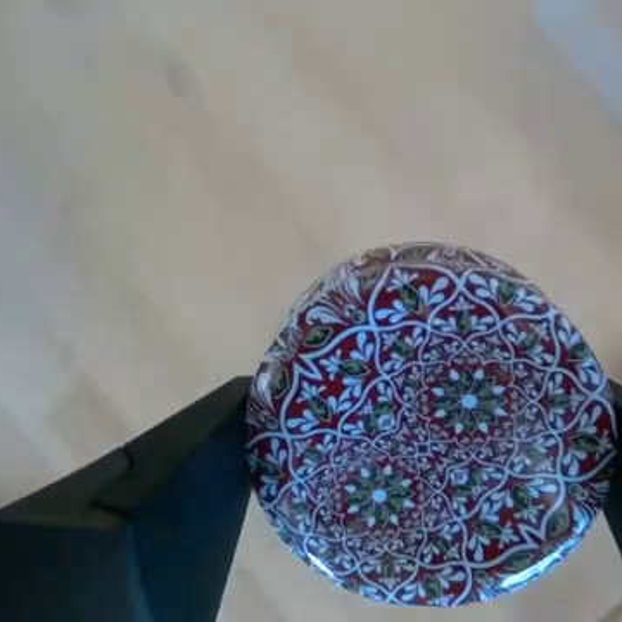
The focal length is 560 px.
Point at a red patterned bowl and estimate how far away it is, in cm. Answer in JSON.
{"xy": [431, 446], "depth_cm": 8.8}
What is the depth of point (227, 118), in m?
0.28
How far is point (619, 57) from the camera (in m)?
0.26
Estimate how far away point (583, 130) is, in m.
0.26
